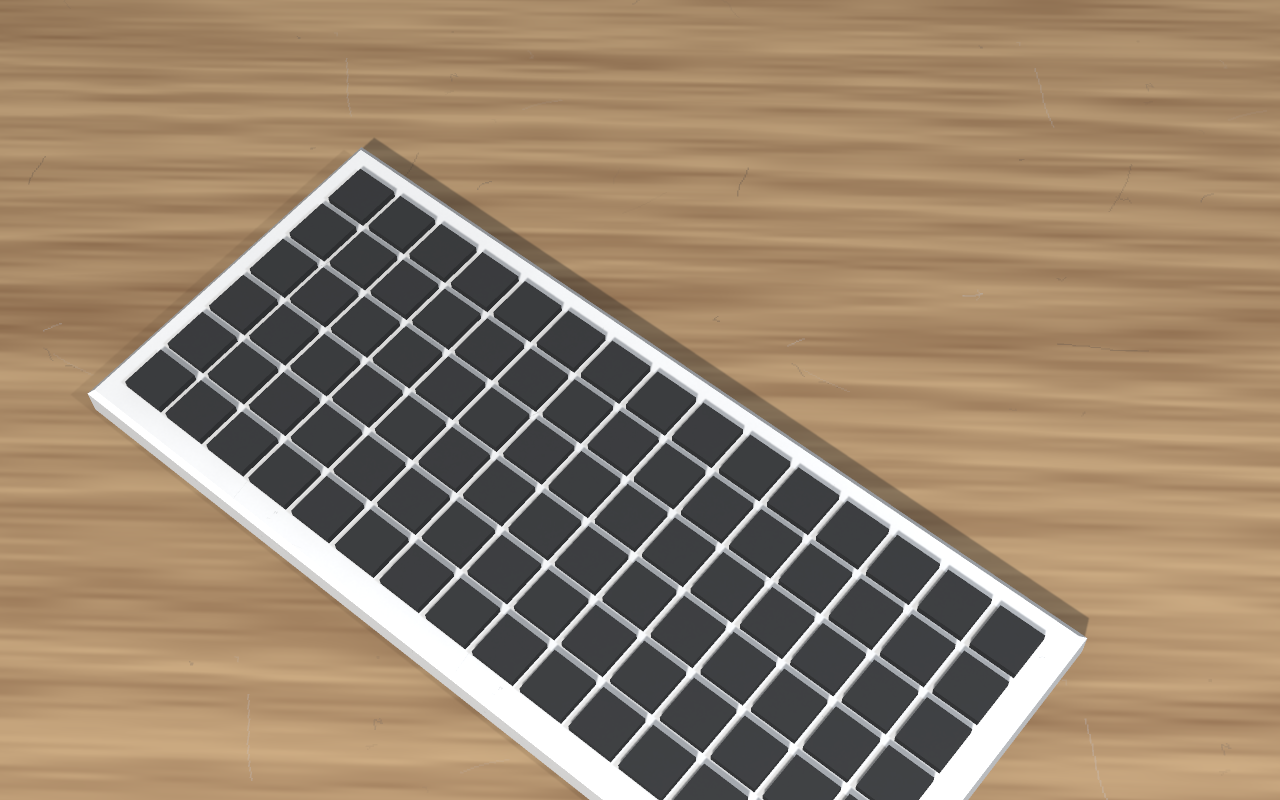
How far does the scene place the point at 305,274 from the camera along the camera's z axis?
671 millimetres

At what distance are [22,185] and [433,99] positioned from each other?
0.491ft

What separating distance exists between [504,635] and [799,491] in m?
0.10

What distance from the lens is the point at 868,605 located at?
23.67 inches

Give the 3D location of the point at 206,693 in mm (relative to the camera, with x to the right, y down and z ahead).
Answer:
(-132, 90, 611)

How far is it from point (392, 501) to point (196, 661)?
0.08 m

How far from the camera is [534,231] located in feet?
2.29

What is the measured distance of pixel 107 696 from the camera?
61.1 cm

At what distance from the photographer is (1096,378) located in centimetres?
66.0

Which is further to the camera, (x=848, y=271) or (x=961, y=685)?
(x=848, y=271)

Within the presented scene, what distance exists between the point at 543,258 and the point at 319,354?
88 millimetres

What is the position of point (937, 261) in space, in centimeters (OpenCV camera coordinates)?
(10.2, -4.8, 68.6)

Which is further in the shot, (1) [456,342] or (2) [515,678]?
(1) [456,342]

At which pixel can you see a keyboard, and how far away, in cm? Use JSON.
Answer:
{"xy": [577, 519], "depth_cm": 61.9}

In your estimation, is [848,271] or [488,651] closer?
[488,651]

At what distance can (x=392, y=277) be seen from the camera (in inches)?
26.32

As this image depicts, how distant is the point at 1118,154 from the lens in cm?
70.8

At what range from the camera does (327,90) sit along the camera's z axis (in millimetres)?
733
